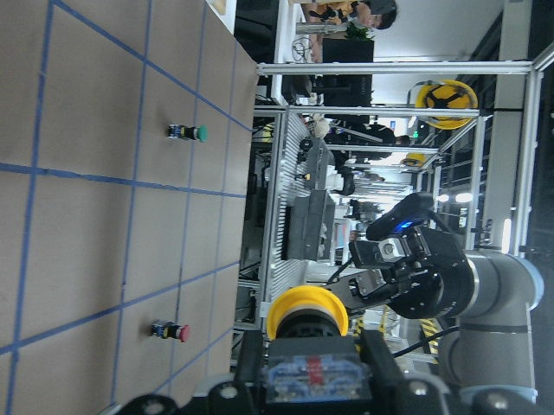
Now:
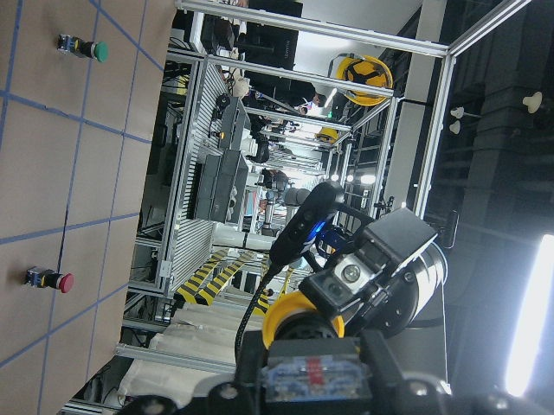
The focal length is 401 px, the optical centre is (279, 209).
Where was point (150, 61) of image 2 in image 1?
[239, 126]
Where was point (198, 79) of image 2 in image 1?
[282, 130]
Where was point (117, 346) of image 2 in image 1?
hidden
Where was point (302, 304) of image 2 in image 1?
moved
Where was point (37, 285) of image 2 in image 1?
[161, 337]
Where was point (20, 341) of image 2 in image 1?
[151, 387]
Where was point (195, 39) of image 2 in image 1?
[276, 94]
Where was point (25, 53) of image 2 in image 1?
[145, 146]
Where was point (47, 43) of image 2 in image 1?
[160, 135]
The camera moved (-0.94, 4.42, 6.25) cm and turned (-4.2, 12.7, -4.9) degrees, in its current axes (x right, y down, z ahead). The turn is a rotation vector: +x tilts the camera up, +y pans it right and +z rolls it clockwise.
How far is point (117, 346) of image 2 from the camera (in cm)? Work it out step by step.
In image 1: hidden, so can't triangulate
Estimated depth ≈ 138.1 cm
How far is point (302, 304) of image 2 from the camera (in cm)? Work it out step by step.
In image 1: it moved, so can't triangulate
Estimated depth ≈ 19.7 cm
